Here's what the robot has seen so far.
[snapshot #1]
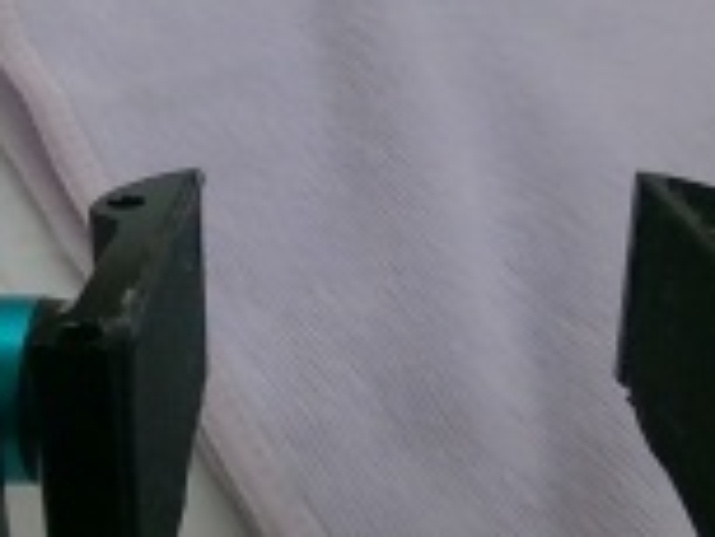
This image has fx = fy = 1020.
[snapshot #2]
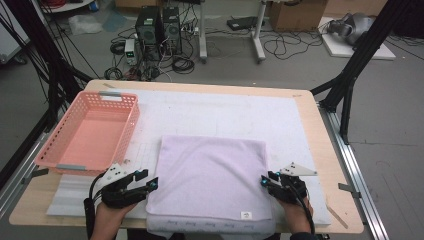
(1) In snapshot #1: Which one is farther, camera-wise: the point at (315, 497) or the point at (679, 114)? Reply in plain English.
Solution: Of the point at (315, 497) and the point at (679, 114), the one with the larger depth is the point at (679, 114).
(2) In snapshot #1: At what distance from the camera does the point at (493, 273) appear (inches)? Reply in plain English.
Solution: The point at (493, 273) sits 7.1in from the camera.
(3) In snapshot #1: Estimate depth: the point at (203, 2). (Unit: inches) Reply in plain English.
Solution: From the look of it, the point at (203, 2) is 8.1in from the camera.
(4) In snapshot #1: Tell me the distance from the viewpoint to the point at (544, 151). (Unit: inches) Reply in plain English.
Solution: The point at (544, 151) has a depth from the camera of 7.9in.
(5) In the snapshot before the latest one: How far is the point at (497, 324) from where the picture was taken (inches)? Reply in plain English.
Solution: The point at (497, 324) is at a depth of 6.9in.
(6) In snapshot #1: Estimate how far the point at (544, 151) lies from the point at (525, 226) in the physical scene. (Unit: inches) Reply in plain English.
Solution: In the real scene, the point at (525, 226) and the point at (544, 151) are separated by 0.8in, point to point.
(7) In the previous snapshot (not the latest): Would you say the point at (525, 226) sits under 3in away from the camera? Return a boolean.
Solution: false
